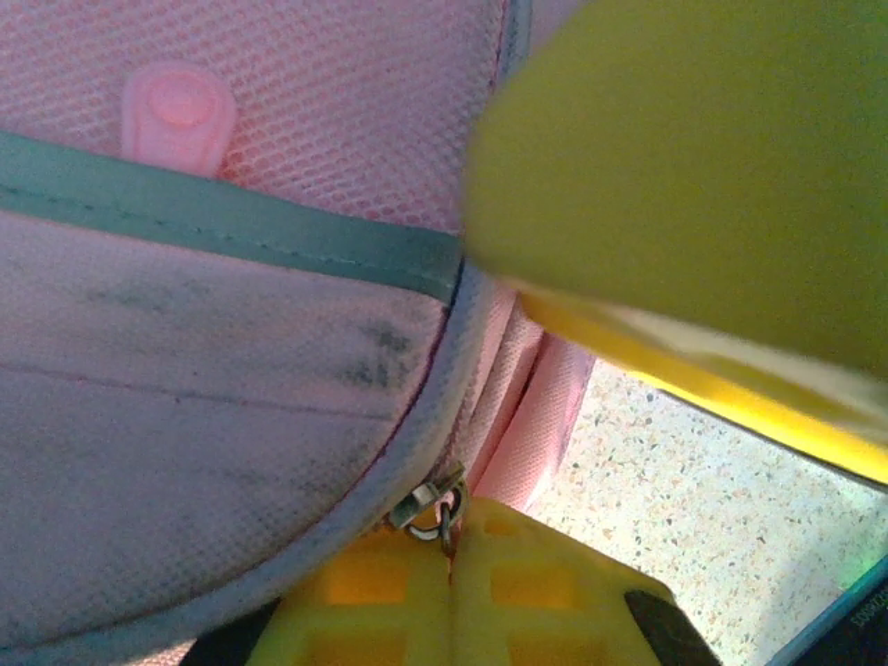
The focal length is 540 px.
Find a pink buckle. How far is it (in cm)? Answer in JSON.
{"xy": [181, 114], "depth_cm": 7.5}
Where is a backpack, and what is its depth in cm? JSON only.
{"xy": [254, 340], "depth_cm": 6.7}
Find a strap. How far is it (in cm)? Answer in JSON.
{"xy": [50, 181], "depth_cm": 7.1}
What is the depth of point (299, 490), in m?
0.063
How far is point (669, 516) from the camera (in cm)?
24.2
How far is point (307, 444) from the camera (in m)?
0.064
